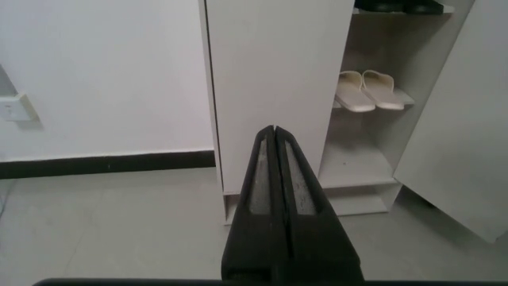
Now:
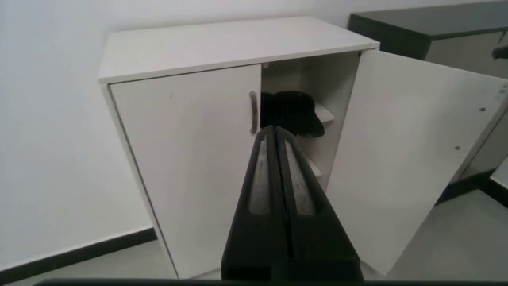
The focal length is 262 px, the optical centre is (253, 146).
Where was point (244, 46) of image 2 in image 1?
out of view
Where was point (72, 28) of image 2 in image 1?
out of view
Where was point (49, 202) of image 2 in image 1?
[113, 92]
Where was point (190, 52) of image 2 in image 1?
out of view
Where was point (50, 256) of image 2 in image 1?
[106, 156]
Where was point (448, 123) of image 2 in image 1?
out of view
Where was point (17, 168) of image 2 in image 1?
[91, 43]
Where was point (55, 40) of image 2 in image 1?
out of view
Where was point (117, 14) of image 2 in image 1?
out of view
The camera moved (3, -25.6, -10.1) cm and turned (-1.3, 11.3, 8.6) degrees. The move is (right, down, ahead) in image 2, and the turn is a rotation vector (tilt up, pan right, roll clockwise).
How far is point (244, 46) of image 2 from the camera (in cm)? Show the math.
In image 1: out of view, so can't triangulate
Estimated depth ≈ 44.9 cm
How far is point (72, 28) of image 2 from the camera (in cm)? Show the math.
In image 1: out of view, so can't triangulate
Estimated depth ≈ 53.8 cm
